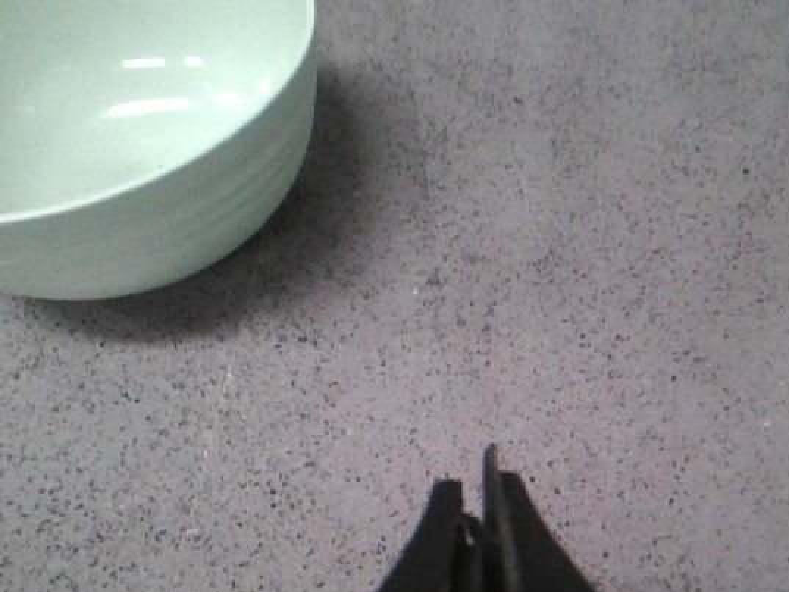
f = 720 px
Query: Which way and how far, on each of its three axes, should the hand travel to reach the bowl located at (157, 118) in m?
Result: The move is 0.163 m left, 0.044 m up and 0.289 m forward.
